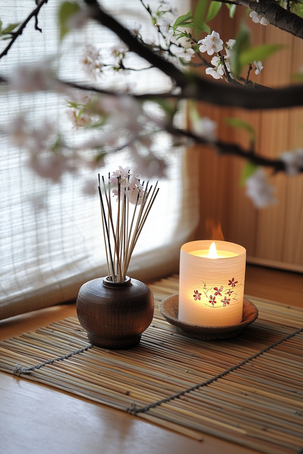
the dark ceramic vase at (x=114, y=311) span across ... 8.9 cm
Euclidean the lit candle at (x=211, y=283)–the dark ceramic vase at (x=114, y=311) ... 12.5 cm
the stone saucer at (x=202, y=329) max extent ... 11.2 cm
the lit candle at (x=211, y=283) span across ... 7.7 cm
